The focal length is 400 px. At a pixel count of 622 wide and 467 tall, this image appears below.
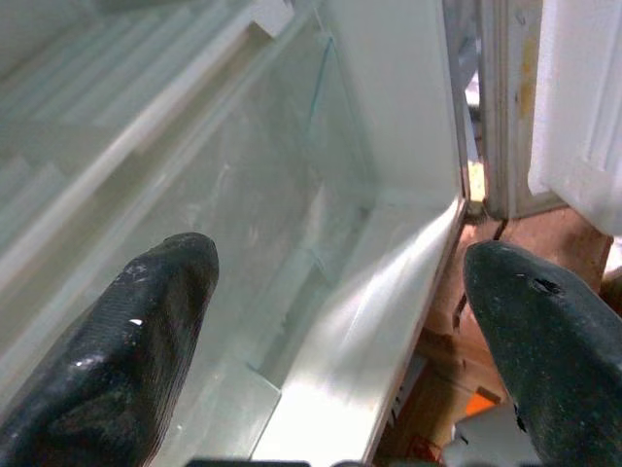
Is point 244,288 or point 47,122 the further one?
point 244,288

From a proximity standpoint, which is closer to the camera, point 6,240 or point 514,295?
point 514,295

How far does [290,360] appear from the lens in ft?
1.135

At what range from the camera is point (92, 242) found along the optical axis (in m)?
0.175

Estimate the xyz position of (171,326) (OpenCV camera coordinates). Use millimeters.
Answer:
(-26, 17, 71)

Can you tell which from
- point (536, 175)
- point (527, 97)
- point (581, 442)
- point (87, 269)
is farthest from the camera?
point (536, 175)

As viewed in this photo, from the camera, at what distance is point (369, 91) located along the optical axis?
329mm

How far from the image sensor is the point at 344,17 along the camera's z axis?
28.2 centimetres

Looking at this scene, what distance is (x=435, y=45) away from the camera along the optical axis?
0.274 meters

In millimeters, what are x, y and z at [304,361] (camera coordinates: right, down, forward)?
(-8, 111, 345)

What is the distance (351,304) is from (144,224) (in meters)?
0.217

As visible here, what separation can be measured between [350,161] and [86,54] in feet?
0.748

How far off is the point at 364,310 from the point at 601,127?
0.222 metres

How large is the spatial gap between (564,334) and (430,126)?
0.299 m

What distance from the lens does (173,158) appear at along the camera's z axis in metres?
0.203

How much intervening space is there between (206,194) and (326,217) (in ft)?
0.490

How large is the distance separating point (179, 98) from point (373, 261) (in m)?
0.246

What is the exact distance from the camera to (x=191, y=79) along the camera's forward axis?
198 millimetres

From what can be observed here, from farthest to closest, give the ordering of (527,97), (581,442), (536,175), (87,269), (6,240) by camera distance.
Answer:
(536,175) → (527,97) → (87,269) → (6,240) → (581,442)

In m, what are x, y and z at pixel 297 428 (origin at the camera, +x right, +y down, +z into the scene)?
(-0.012, 0.156, 0.314)

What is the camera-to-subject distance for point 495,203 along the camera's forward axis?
0.392 metres

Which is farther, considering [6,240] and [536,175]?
[536,175]

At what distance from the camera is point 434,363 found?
1.820ft
